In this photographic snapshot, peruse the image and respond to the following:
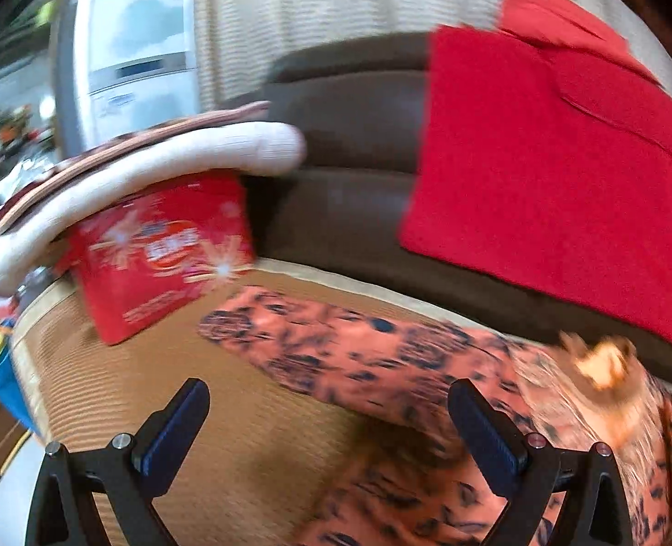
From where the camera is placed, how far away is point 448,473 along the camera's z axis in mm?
164

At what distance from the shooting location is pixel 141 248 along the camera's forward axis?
0.318m

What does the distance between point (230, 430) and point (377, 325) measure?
7.42 inches

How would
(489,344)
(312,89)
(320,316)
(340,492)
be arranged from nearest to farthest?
1. (340,492)
2. (489,344)
3. (320,316)
4. (312,89)

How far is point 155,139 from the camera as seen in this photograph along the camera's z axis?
276mm

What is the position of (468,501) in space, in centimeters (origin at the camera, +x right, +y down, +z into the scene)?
(10.1, 16.4, 14.0)

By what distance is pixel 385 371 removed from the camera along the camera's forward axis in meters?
0.248

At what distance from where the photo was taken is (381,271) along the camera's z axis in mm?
465

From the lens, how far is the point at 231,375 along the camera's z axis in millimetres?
265

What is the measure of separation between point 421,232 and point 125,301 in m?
0.449

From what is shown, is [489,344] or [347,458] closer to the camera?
[347,458]

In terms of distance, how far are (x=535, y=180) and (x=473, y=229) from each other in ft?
0.454

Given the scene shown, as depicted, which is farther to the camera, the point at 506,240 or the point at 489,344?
the point at 506,240

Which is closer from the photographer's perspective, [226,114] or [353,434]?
[353,434]

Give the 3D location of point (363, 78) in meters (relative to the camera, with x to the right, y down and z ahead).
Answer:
(0.066, -0.449, 0.536)

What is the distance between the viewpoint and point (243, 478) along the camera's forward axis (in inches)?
6.62

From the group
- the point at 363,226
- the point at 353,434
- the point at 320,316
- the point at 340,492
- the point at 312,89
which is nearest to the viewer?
the point at 340,492

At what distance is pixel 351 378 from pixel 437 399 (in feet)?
0.276

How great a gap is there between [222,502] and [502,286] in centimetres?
43.7

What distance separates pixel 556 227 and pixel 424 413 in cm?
34.1

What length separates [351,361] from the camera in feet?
0.883

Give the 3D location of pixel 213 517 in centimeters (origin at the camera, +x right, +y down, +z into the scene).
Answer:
(-9.1, 17.9, 13.5)

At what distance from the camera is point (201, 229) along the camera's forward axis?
39.0cm
